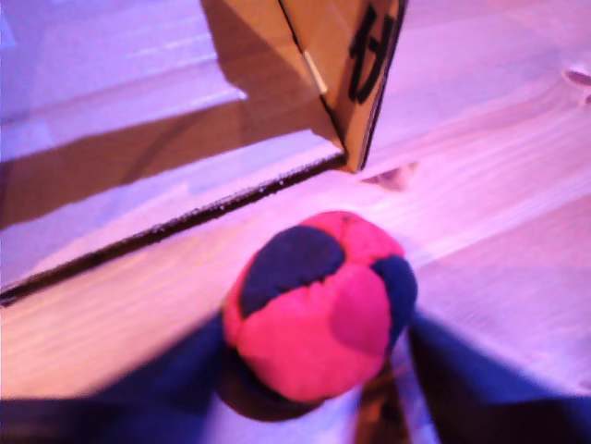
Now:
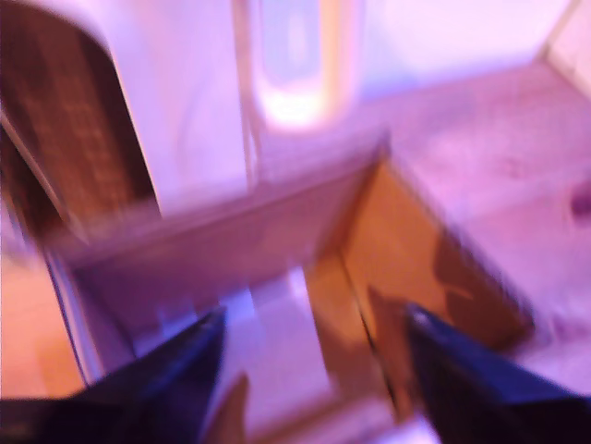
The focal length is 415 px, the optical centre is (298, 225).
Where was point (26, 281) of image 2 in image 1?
out of view
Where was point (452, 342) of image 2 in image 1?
on the gripper
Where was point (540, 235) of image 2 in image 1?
[557, 27]
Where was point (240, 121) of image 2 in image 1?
out of view
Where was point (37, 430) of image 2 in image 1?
on the gripper
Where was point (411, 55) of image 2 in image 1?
out of view
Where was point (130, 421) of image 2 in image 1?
on the gripper
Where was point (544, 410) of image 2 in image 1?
on the gripper
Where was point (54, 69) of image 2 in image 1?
out of view
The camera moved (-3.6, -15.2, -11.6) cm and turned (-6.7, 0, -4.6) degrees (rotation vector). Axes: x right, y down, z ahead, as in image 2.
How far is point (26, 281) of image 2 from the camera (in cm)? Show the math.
Same point in image 1: out of view, so can't triangulate
Depth by eye ≈ 30.7 cm
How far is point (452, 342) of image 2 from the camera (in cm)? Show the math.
Same point in image 1: it moves with the camera, so can't triangulate
Depth by eye ≈ 9.9 cm
